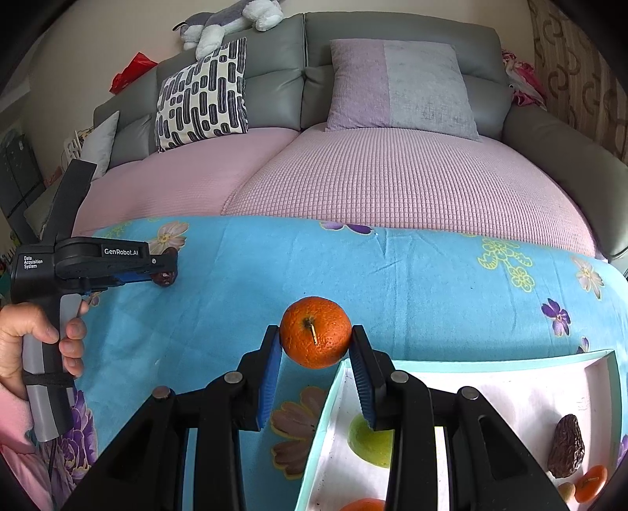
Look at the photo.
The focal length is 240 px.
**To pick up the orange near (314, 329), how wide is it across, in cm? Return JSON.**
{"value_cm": 3.5}

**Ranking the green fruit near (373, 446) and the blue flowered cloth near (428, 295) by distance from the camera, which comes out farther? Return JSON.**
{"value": "blue flowered cloth"}

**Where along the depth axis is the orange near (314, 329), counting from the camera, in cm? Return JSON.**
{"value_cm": 10.7}

